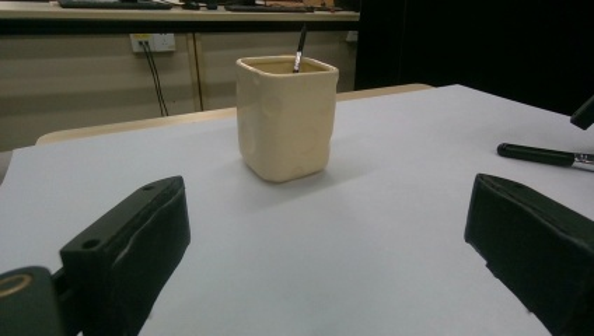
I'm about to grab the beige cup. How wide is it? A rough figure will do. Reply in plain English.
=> A grasp on the beige cup requires a jaw opening of about 9 centimeters.
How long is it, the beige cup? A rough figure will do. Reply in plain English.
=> The length of the beige cup is about 13 centimeters.
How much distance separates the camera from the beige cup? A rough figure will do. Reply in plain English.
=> The distance between the lens and the beige cup is 26 centimeters.
